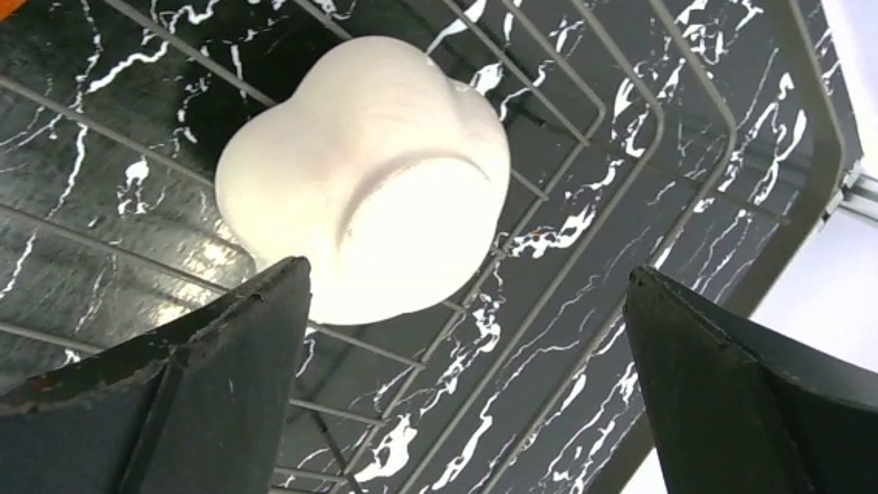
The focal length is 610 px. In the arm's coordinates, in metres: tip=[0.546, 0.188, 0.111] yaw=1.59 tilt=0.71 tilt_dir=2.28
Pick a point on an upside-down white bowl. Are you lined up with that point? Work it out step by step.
Upside-down white bowl: pixel (364, 198)
Going straight down, the gripper lands at: (410, 230)
Error right in the image ≈ -0.011 m
Error up in the image ≈ 0.012 m
Image right, in the arm's axes = (cos(yaw), sin(yaw)) = (cos(1.59), sin(1.59)) = (-0.019, 1.000)
Image up, in the arm's axes = (-sin(yaw), cos(yaw)) = (-1.000, -0.019)
Move = error right × image right + error up × image up = -0.011 × (-0.019, 1.000) + 0.012 × (-1.000, -0.019) = (-0.012, -0.011) m
New position = tip + move = (0.546, 0.188) + (-0.012, -0.011) = (0.534, 0.177) m
Distance to move = √((-0.012)² + (-0.011)²) = 0.016 m
Lined up (within 0.02 m)? 0.016 < 0.02, so yes
